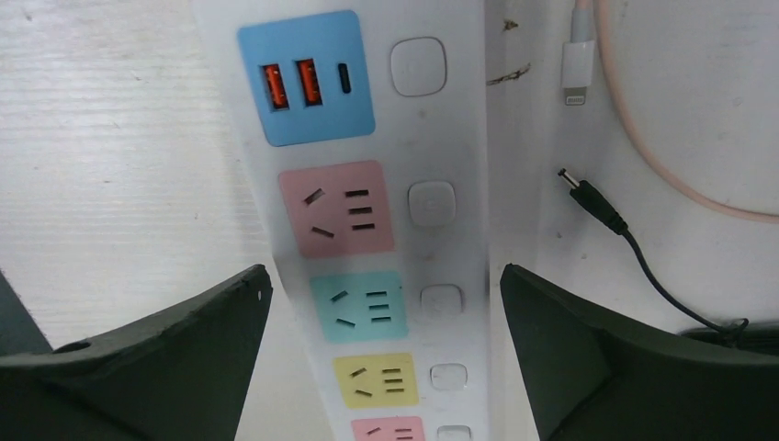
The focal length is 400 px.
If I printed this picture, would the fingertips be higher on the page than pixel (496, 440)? Yes.
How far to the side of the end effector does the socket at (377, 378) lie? Left by 0.4 cm.
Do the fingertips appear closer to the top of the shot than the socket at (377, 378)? Yes.
